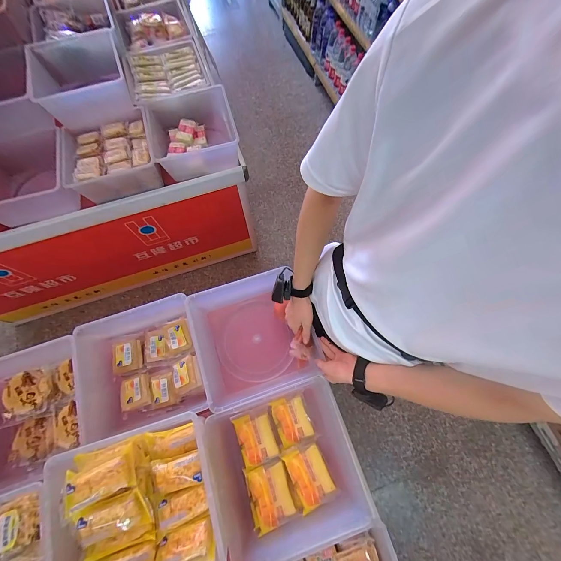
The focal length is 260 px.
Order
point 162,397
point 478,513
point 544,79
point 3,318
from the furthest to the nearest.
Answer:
point 3,318 > point 478,513 > point 162,397 > point 544,79

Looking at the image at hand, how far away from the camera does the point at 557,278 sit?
0.196m

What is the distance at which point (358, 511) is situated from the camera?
1.862 ft

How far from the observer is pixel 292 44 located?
6.728 feet

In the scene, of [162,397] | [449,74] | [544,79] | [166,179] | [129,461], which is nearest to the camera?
[544,79]

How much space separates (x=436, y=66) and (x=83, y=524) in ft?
2.689

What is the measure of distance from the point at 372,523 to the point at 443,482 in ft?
3.311

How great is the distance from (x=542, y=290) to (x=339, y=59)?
6.498 ft

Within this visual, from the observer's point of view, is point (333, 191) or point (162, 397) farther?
point (162, 397)

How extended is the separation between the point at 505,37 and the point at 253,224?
1.663m

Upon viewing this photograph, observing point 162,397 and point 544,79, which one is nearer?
point 544,79

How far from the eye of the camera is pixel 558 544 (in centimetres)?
114.0

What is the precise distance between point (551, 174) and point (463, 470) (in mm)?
1603

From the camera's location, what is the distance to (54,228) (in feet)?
3.198

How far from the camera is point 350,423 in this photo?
51.34 inches

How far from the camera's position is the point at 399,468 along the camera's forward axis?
1248 mm

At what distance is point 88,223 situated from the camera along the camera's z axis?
1.005 meters

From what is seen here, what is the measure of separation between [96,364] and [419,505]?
1.495 meters

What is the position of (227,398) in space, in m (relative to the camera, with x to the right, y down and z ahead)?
(-0.144, 0.323, 0.714)

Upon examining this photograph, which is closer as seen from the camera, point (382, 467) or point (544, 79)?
point (544, 79)

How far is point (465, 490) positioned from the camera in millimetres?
1215

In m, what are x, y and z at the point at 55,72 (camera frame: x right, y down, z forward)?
(-0.899, -0.830, 1.038)

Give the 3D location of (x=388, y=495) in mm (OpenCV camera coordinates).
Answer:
(507, 1010, 1222)
